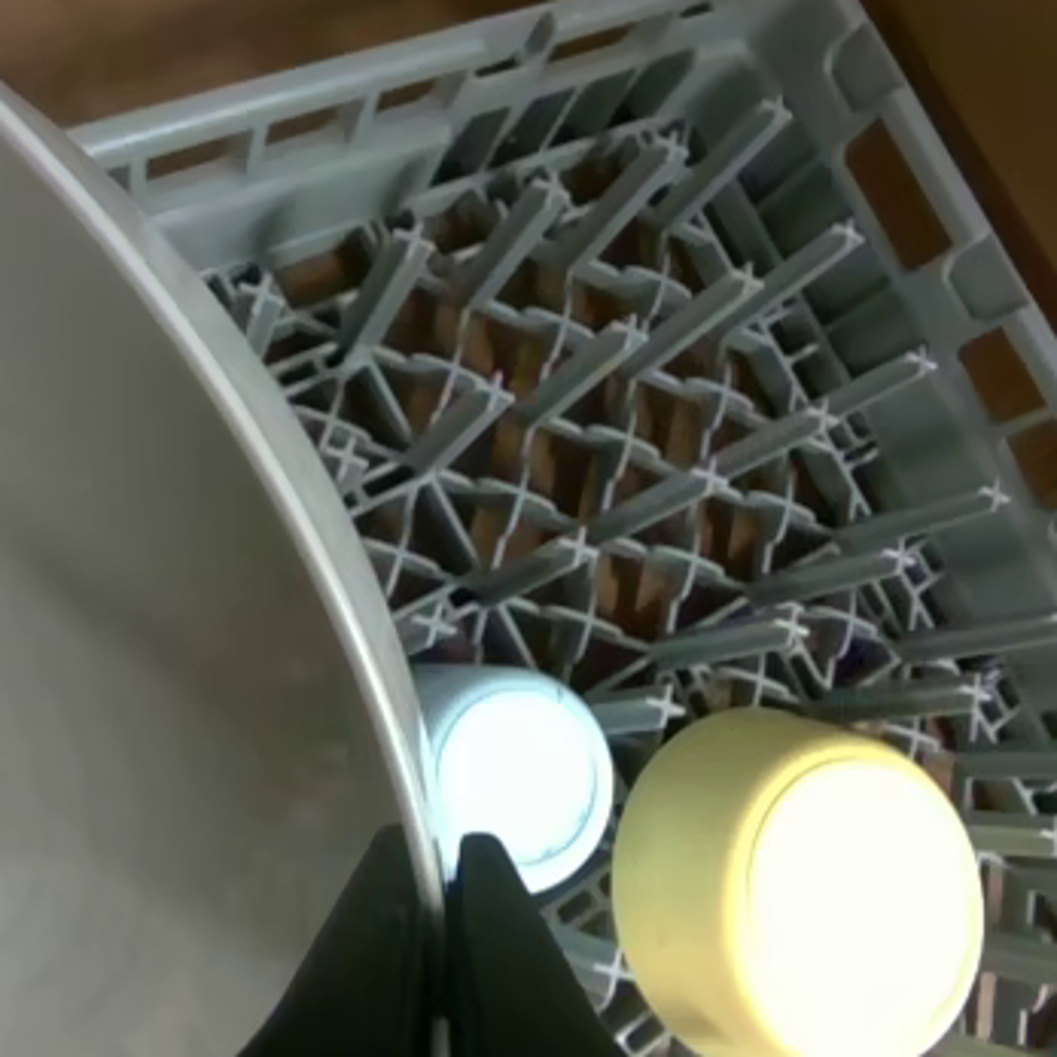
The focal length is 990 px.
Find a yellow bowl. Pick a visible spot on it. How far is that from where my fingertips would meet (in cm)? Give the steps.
Where the fingertips would meet: pixel (431, 880), depth: about 9.5 cm
Yellow bowl: pixel (796, 887), depth: about 28.8 cm
Forward = object depth - fingertip depth = 28.8 - 9.5 = 19.3 cm
Right of the fingertips: about 10.7 cm
Down from the fingertips: about 7.4 cm
Total distance = sqrt(forward^2 + right^2 + down^2) = sqrt(19.3^2 + 10.7^2 + 7.4^2) = 23.3 cm
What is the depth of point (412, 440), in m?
0.369
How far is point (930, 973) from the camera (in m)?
0.295
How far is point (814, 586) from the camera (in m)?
0.379
